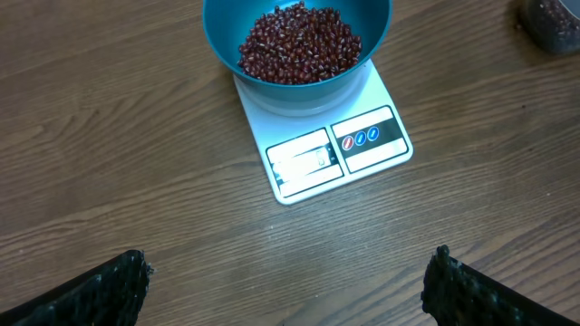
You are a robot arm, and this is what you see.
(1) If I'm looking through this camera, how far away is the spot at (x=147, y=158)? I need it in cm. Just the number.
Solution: 33.7
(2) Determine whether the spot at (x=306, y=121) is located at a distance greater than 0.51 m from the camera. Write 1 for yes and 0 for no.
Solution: 0
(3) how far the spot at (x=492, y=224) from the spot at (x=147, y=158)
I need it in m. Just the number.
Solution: 0.378
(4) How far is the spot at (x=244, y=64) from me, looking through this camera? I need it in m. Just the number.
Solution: 0.304
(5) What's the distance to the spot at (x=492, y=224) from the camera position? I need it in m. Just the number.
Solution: 0.296
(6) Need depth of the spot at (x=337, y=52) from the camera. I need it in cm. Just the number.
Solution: 29.5
